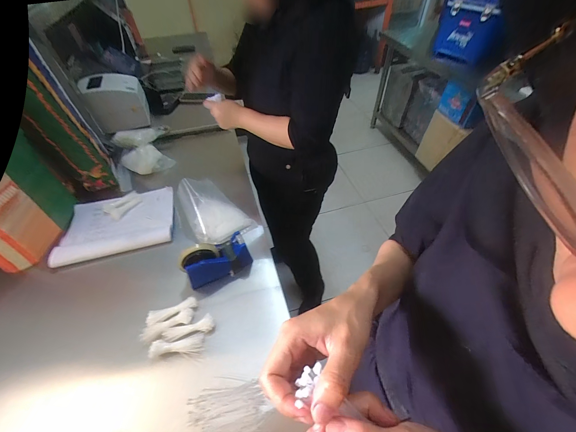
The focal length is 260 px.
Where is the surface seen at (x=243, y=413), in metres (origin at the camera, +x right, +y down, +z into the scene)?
(-0.079, 0.352, 0.454)

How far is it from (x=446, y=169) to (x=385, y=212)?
4.882 ft

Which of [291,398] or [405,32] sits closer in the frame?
[291,398]

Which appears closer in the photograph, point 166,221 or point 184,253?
point 184,253

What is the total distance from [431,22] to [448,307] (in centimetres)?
265.5

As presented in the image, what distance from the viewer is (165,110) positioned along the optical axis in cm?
129.6

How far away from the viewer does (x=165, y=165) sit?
93.2cm

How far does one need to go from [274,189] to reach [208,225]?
0.373 meters

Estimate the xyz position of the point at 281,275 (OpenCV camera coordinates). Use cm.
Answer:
(-3.3, 29.8, 128.2)

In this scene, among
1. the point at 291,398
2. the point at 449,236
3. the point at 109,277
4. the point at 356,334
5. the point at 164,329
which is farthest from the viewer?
the point at 109,277

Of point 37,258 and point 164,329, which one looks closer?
point 164,329

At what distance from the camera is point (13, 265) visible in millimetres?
655

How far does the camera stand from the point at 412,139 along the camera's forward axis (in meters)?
2.012

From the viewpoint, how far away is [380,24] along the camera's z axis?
79.13 inches

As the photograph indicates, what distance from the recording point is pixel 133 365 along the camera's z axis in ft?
3.265

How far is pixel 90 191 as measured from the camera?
0.833m

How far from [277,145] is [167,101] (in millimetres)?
854

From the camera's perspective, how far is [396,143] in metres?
2.146

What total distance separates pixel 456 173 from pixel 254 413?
1.632 feet

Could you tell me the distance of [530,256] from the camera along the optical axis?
154 millimetres

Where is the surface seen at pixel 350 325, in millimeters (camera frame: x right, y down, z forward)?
(51, 89, 206)

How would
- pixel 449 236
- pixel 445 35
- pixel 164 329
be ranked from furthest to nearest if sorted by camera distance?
pixel 445 35, pixel 164 329, pixel 449 236

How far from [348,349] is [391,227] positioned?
5.136 ft
